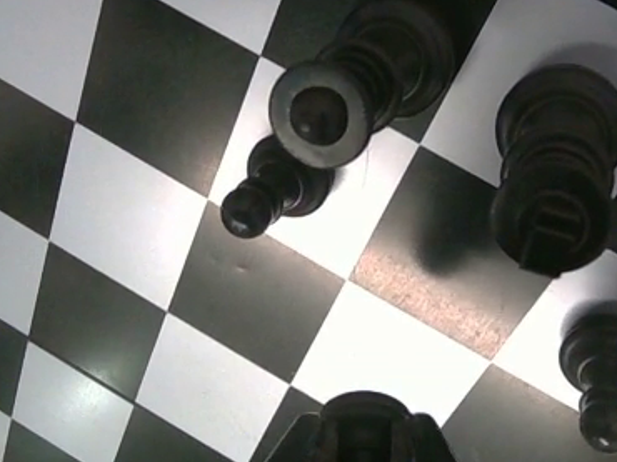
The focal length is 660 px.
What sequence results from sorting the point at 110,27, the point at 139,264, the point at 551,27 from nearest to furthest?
the point at 551,27
the point at 110,27
the point at 139,264

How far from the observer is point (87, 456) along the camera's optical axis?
18.1 centimetres

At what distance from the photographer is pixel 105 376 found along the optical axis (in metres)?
0.16

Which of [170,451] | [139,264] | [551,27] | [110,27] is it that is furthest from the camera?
[170,451]

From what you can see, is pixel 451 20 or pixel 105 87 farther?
pixel 105 87

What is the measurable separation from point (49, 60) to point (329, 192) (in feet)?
0.20

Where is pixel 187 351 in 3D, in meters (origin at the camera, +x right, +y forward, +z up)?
(-0.027, 0.150, -0.027)

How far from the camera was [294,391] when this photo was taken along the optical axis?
5.67 inches

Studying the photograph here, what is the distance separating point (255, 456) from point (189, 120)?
0.268 feet

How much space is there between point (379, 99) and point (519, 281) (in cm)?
5.1

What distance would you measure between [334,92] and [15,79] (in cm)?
9.1

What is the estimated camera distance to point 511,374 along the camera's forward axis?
0.400ft

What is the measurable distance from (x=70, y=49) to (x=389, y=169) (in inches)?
2.58

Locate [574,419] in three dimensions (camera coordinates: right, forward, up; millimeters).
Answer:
(51, 121, -36)

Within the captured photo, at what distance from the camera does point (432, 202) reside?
113 mm

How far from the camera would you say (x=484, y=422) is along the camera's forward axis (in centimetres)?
12.9

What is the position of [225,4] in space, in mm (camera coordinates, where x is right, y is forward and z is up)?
(-14, 112, 39)

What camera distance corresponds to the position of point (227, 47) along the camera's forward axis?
0.12 m

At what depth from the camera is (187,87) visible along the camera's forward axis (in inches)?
4.77

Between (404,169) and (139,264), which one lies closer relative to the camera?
(404,169)

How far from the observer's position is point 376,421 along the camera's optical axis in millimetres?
94

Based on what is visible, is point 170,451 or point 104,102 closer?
point 104,102
